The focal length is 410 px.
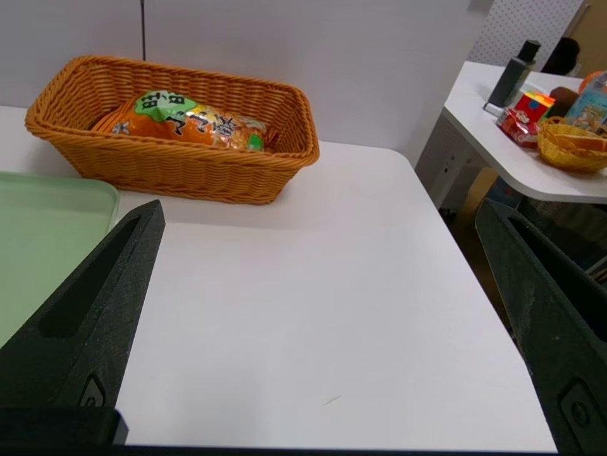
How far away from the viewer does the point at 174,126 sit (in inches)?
17.98

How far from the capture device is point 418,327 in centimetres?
40.5

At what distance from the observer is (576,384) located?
0.252ft

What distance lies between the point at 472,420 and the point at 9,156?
0.55 meters

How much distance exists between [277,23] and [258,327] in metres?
0.38

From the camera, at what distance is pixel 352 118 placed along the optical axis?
0.62 meters

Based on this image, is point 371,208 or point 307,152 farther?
point 371,208

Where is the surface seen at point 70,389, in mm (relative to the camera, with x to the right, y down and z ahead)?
(-38, 26, 64)

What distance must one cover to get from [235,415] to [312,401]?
62 millimetres

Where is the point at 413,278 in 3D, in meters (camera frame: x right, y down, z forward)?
(0.119, 0.056, 0.453)

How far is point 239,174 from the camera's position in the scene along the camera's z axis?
17.08 inches

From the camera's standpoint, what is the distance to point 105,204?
429 mm

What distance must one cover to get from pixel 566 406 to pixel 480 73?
1142 millimetres

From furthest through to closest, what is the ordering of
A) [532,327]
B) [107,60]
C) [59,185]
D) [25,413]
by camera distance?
[107,60] → [59,185] → [532,327] → [25,413]

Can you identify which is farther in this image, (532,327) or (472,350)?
(472,350)

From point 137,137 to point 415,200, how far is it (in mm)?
365

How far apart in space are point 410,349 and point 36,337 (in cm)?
35.9

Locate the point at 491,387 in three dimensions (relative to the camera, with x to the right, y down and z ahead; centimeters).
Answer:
(16.8, 14.3, 37.2)

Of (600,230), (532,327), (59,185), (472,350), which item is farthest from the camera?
(600,230)

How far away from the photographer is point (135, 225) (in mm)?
103

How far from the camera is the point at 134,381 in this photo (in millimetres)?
304

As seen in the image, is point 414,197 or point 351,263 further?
point 414,197

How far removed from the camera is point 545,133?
0.73 m
